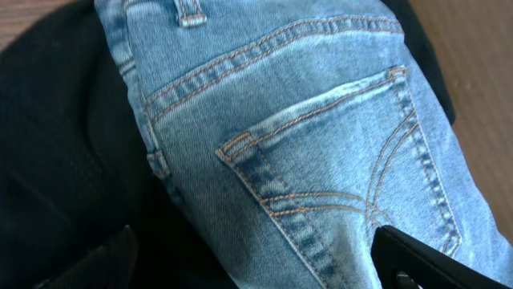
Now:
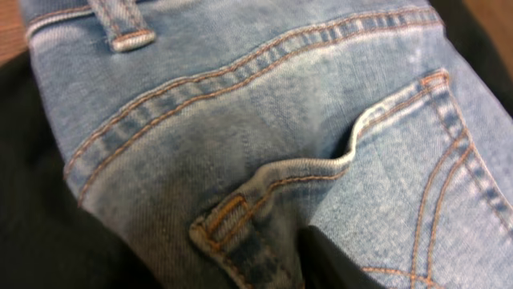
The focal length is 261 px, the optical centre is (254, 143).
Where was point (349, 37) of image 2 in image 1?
[342, 30]
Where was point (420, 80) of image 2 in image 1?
[387, 71]
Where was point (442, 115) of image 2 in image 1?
[400, 98]
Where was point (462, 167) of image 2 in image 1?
[410, 136]
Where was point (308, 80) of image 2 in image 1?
[313, 55]
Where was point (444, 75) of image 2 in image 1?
[404, 71]
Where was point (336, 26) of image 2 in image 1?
[334, 21]
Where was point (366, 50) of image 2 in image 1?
[352, 42]
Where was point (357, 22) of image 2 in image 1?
[349, 21]
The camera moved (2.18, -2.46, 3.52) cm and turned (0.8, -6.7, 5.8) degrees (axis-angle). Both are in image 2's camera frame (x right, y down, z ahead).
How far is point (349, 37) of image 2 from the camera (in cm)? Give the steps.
In image 1: (342, 30)
Lens distortion: small
Without the rotation = (342, 30) rotated by (-0.8, 6.7, -5.8) degrees = (364, 19)
Shift in y = 19 − 37 = -18 px
Pixels from centre = 19 − 143 = -124 px
Depth = (focal length × move down − pixels from centre × move ahead) / shift = (261 × (-2.46) − (-124) × 3.52) / (-18) = (-642.06 − (-436.48)) / (-18) = -205.58 / (-18) = 11.4 cm
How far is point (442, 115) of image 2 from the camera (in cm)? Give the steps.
In image 1: (400, 98)
Lens distortion: small
Without the rotation = (400, 98) rotated by (-0.8, 6.7, -5.8) degrees = (437, 81)
Shift in y = 81 − 115 = -34 px
Pixels from centre = 81 − 143 = -62 px
Depth = (focal length × move down − pixels from centre × move ahead) / shift = (261 × (-2.46) − (-62) × 3.52) / (-34) = (-642.06 − (-218.24)) / (-34) = -423.82 / (-34) = 12.5 cm
